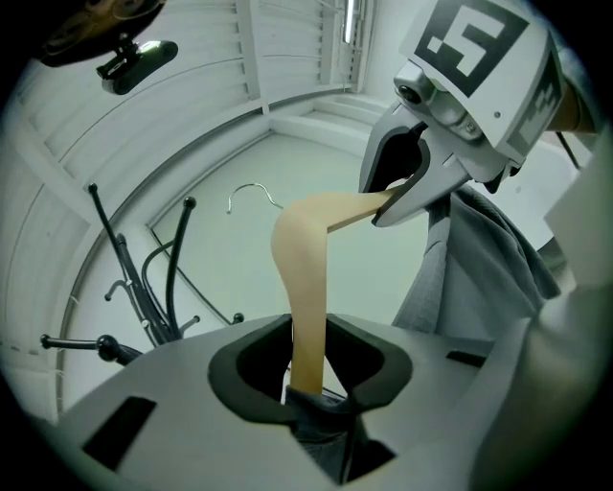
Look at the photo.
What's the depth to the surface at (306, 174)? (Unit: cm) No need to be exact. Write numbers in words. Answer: One hundred four centimetres.
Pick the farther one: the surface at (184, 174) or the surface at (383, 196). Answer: The surface at (184, 174).
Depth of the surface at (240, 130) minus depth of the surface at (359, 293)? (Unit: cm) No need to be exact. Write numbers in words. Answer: Fifty-one centimetres.
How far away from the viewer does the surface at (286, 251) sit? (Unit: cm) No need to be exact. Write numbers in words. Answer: Eleven centimetres.
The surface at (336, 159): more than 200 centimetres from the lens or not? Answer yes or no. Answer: No.
